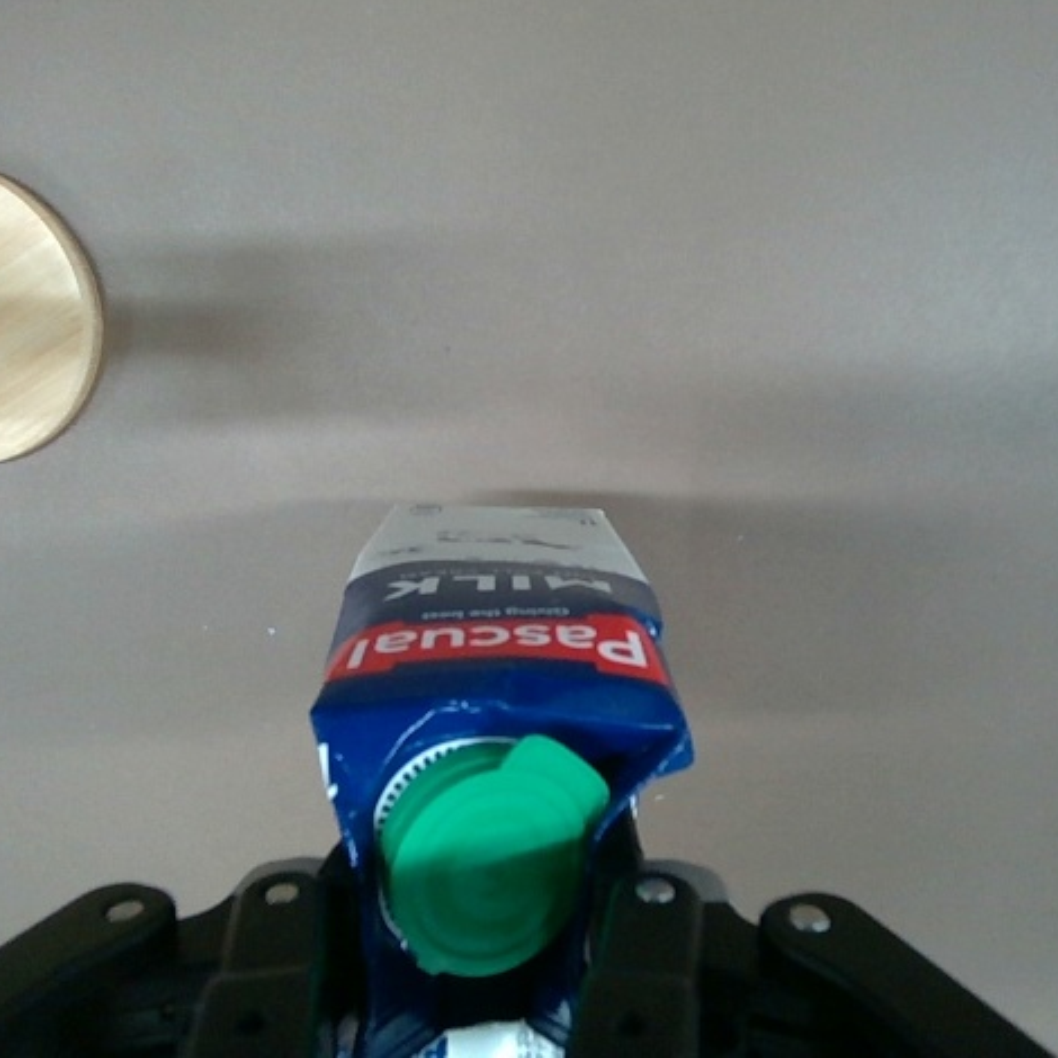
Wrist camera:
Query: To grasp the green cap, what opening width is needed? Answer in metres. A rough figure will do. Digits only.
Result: 0.03
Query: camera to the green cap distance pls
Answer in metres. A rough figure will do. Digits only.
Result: 0.12
